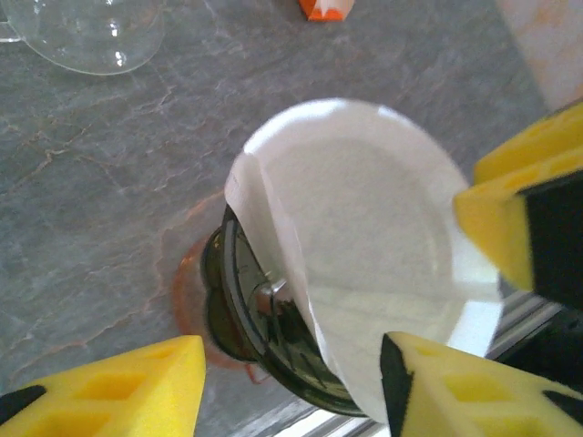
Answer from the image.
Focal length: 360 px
<question>If I wanted my jaws lined up with the filter located at 364,237, how far would I slide sideways?
[A] left 34 mm
[B] right 34 mm</question>
<answer>B</answer>
<question>How far ahead of the fingertips is the filter located at 364,237, measured along the gripper's pointing direction?
[A] 21 mm
[B] 154 mm
[C] 79 mm
[D] 41 mm</question>
<answer>C</answer>
